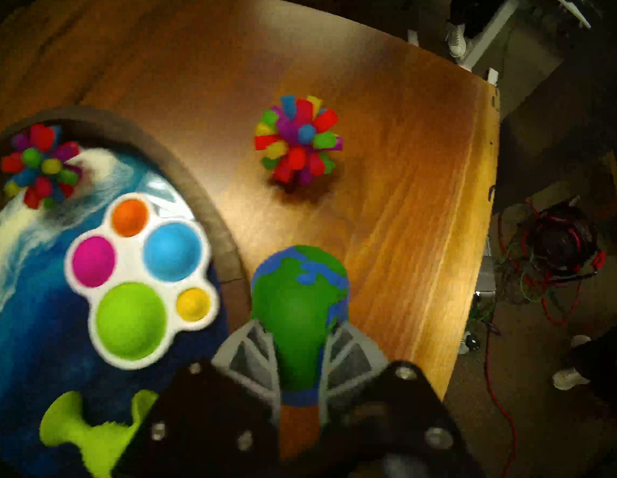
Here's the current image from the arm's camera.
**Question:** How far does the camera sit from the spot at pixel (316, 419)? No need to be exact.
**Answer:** 20 cm

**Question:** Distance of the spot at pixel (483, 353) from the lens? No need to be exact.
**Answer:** 95 cm

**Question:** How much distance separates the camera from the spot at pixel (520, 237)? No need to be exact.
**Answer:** 113 cm

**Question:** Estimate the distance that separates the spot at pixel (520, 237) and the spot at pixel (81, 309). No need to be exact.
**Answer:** 153 cm

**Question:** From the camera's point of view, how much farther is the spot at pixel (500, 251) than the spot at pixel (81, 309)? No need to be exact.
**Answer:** 91 cm

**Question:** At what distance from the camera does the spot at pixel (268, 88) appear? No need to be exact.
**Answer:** 28 cm

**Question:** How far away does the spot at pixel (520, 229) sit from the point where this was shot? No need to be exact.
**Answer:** 115 cm

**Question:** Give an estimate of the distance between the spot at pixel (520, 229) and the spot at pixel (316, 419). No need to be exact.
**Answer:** 140 cm

